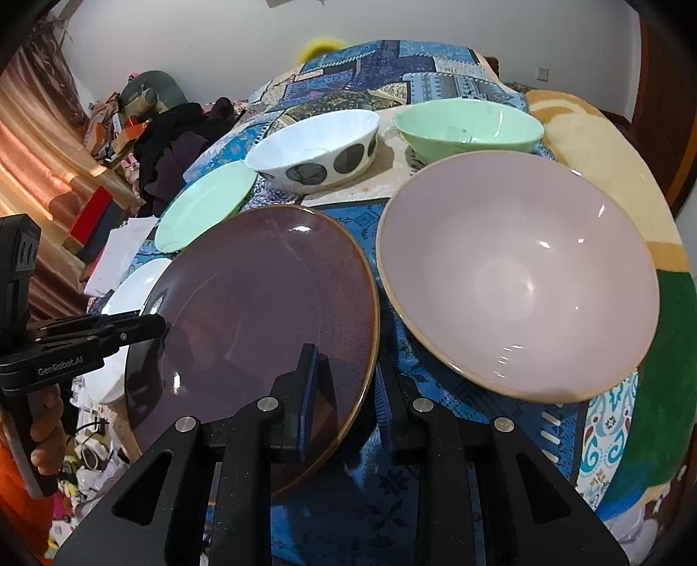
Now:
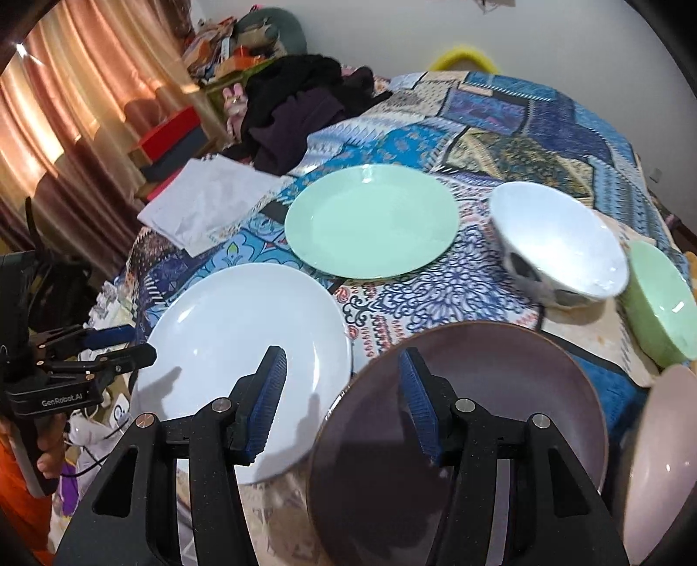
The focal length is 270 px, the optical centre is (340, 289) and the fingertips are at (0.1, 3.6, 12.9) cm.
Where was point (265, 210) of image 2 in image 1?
[149, 237]
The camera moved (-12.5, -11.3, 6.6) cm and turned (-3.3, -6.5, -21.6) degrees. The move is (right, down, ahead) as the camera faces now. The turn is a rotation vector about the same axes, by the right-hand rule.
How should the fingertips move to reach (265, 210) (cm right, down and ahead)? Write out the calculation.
Same point in image 1: (149, 237)
Lens distortion: too large to triangulate
Depth by eye ≈ 31.5 cm
Right of the camera ≈ -9.3 cm
Down from the camera ≈ -9.7 cm
From the fingertips = (right, down, depth) − fingertips = (-9.3, -9.7, 31.5) − (0.1, 3.6, 12.9) = (-9.4, -13.3, 18.6) cm
Would closing now pinch that exact spot? no
